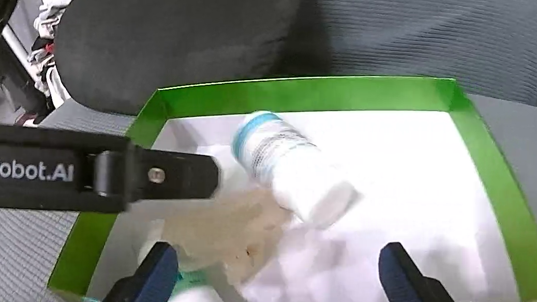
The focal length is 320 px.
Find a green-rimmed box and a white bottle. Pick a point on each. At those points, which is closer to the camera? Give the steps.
Green-rimmed box: pixel (284, 95), depth ≈ 26.8 cm
White bottle: pixel (272, 151), depth ≈ 22.7 cm
Comparison: 22.7 < 26.8
Closer: white bottle
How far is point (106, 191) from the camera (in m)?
0.072
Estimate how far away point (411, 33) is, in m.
0.381
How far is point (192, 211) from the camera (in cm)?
21.7
